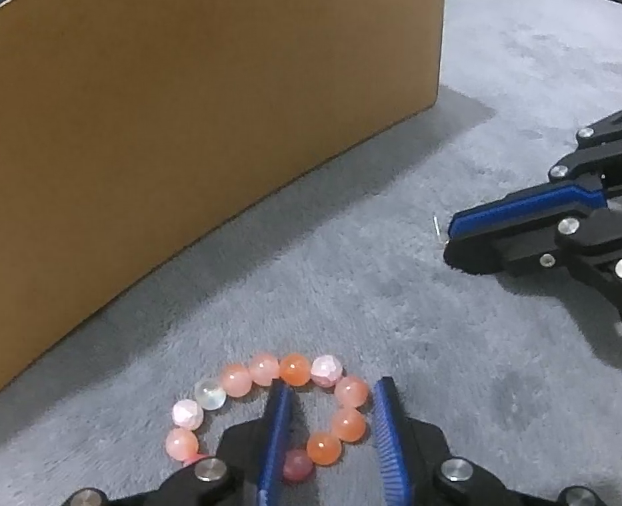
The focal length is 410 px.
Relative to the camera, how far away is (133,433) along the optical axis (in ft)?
0.356

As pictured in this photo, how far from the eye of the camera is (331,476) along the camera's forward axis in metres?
0.095

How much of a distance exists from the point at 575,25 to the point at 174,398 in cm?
42.9

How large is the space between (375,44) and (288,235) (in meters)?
0.082

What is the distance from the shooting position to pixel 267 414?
0.096 m

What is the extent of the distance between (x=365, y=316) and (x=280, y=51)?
0.089 meters

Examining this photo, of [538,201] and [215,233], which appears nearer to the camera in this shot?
[538,201]

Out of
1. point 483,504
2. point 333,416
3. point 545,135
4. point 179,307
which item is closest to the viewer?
point 483,504

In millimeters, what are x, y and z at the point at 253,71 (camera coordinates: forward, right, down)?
(121, -18, -57)

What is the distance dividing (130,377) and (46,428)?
39mm

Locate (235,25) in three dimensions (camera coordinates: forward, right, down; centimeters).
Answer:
(10.5, -2.2, -6.7)

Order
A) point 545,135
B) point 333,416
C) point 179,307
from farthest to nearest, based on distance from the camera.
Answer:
1. point 545,135
2. point 179,307
3. point 333,416

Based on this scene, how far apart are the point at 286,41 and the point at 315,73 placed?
19mm

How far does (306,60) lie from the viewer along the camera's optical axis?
0.130 meters

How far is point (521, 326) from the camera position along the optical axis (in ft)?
0.374

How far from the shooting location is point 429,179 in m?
0.161

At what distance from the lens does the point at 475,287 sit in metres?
0.125

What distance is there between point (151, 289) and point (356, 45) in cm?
11.7

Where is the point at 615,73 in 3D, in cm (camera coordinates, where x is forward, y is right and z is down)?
(22.7, 22.5, -14.4)

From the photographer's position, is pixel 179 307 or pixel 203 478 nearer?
pixel 203 478

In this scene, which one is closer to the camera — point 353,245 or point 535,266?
point 535,266

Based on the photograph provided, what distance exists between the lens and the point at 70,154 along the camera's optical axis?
98 millimetres

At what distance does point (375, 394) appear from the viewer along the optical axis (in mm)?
105
